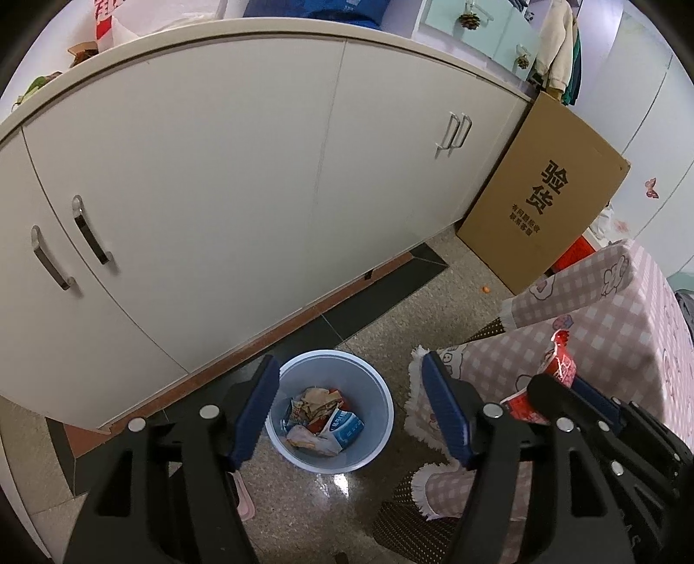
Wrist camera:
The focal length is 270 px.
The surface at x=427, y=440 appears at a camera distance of 484 mm.
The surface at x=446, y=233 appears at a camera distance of 1228 mm.
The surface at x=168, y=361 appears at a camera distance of 485 mm.
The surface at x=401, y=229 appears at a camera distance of 810 mm.
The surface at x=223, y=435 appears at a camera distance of 64 mm.
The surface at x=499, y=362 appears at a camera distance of 282 mm.
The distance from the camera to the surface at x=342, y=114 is 327 mm.
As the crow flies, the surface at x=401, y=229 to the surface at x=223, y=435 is 807 mm.
